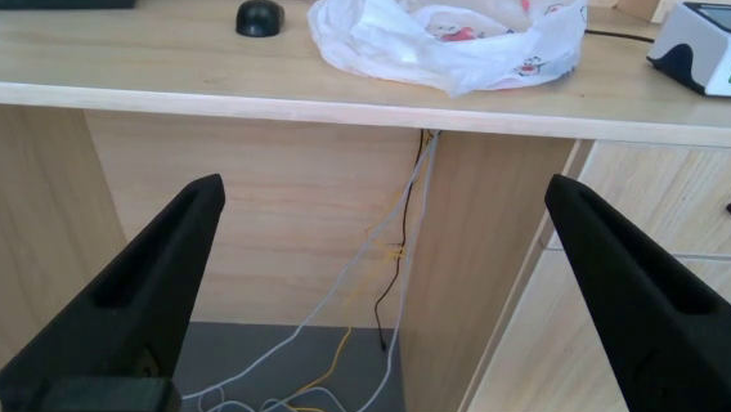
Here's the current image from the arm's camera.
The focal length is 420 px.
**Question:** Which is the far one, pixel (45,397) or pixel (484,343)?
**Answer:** pixel (484,343)

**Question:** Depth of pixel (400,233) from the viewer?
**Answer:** 99.4 centimeters

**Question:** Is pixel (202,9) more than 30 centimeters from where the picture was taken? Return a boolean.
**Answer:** true

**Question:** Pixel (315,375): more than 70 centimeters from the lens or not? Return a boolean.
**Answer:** true

